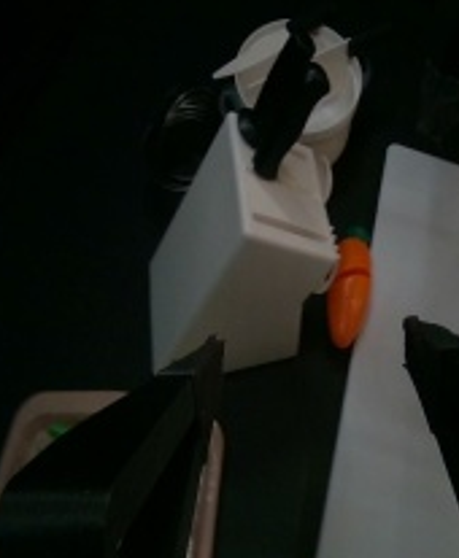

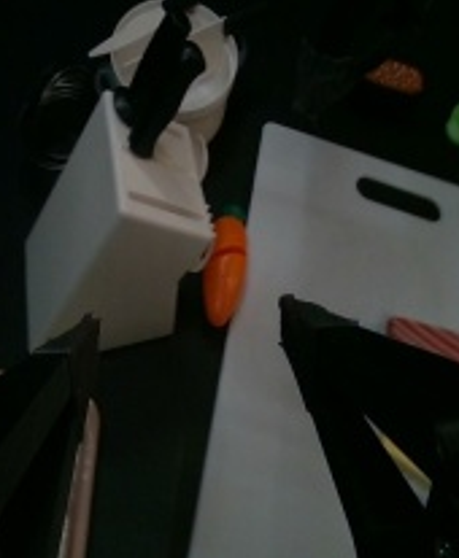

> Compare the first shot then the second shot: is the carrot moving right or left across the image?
left
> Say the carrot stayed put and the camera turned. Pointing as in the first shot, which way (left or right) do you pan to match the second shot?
right
